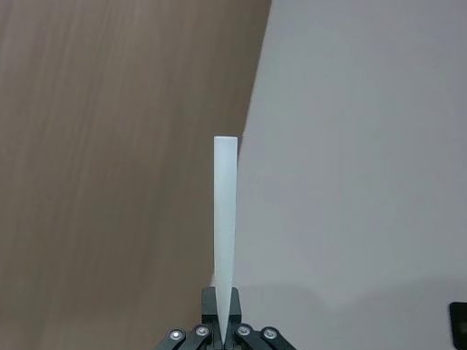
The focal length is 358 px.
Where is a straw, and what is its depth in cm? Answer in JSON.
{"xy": [225, 228], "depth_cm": 14.6}
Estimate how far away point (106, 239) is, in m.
0.480
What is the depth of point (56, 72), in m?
0.345
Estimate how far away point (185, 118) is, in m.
0.585
